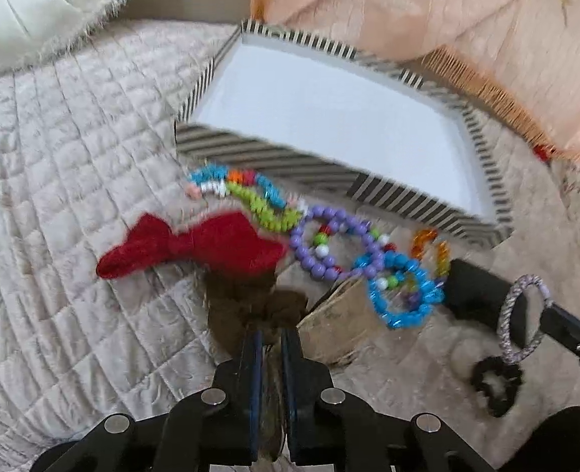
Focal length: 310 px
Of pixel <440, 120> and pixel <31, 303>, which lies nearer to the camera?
pixel <31, 303>
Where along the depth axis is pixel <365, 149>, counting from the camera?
~297 mm
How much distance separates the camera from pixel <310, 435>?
~65 mm
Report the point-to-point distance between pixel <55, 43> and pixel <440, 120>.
~527 mm
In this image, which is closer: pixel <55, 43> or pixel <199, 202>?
pixel <199, 202>
